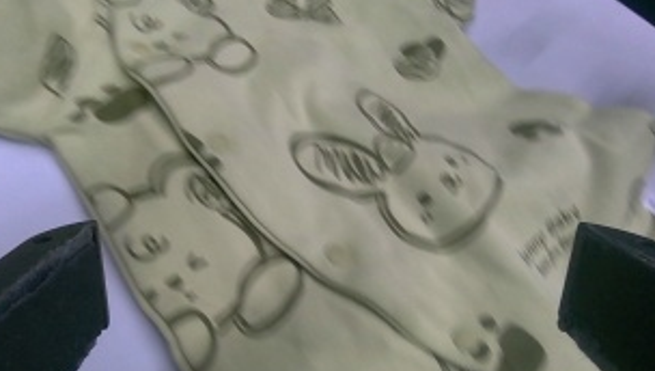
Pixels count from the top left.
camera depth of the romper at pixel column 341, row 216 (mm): 188
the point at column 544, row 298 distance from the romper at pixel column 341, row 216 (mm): 90
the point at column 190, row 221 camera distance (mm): 165
